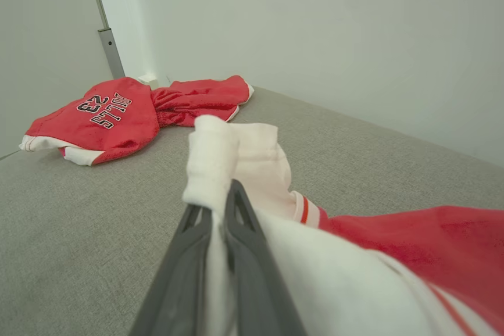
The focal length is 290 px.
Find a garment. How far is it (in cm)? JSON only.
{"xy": [106, 125], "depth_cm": 35.7}
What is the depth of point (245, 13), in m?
0.64
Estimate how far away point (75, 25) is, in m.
0.88
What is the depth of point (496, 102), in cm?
38.1
